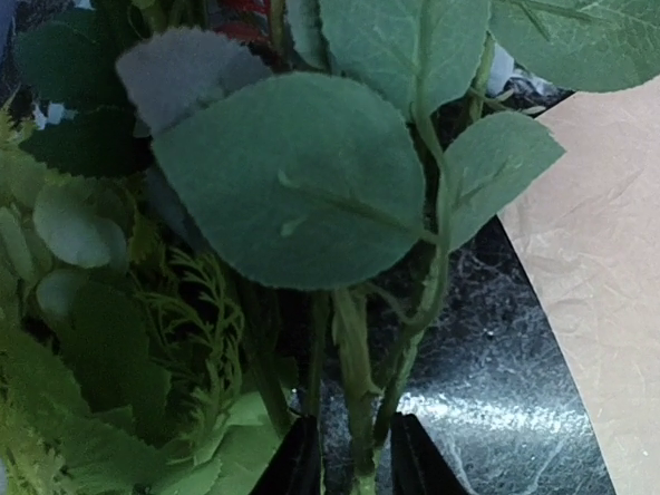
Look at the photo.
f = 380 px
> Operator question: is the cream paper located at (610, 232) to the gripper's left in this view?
no
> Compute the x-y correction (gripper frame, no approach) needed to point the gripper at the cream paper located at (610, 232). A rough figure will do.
right by 3 in, then up by 2 in
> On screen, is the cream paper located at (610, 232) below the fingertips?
no
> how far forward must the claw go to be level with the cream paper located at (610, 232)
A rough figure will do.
1 in
